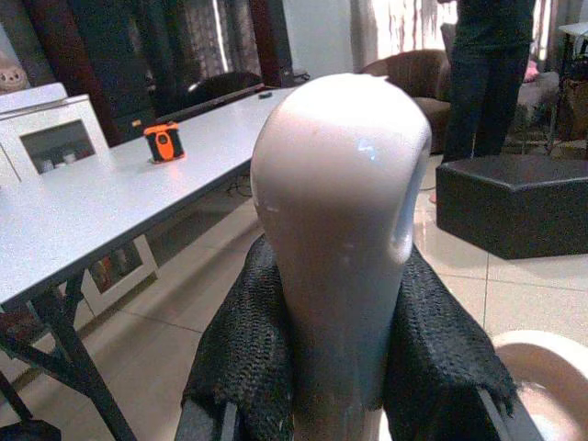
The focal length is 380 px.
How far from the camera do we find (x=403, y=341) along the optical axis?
0.211 feet

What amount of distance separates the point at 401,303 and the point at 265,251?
2.7cm

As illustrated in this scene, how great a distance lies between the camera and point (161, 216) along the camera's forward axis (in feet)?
1.943

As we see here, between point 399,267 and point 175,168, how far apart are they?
2.626 ft

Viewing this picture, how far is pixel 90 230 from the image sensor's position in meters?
0.562

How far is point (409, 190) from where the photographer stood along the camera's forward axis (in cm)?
6.2

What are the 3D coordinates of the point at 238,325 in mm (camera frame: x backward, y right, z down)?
(-62, -10, 17)

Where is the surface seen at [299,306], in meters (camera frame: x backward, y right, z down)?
(-0.061, 0.000, 0.014)

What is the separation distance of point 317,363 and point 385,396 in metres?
0.019

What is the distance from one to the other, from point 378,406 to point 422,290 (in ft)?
0.088

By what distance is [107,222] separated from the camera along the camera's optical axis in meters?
0.577

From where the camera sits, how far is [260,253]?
7.3 centimetres

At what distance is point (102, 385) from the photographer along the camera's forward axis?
722 mm

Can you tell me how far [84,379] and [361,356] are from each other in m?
0.802

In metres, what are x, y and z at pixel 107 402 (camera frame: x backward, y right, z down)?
(-0.726, -0.371, 0.355)

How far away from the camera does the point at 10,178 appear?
1.117 m

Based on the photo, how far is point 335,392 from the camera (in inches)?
2.67

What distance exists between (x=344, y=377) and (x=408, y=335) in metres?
0.013
